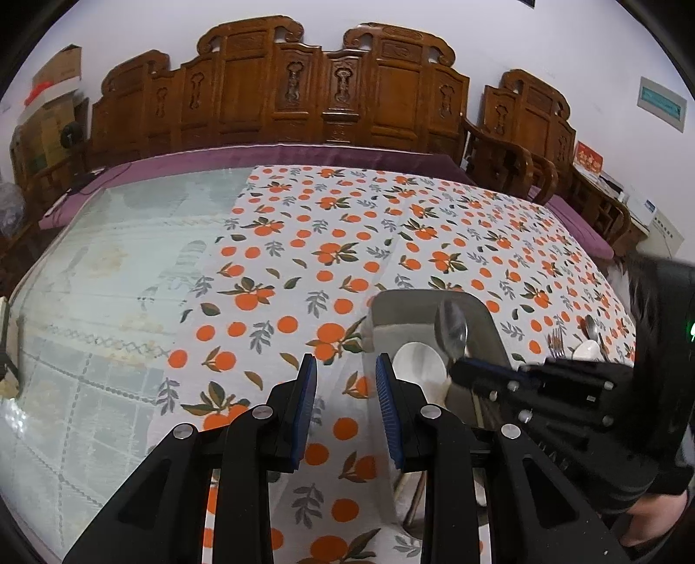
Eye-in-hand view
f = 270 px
Prompt: Could you estimate how far pixel (336, 371) is from the camera? (Unit: cm)
Response: 24.1

Prompt: Could you estimate how far pixel (409, 410) is from the camera? (Unit: cm)
Response: 8.3

Prompt: Could you estimate how far pixel (267, 353) is from the camera? (Unit: cm)
Response: 24.5

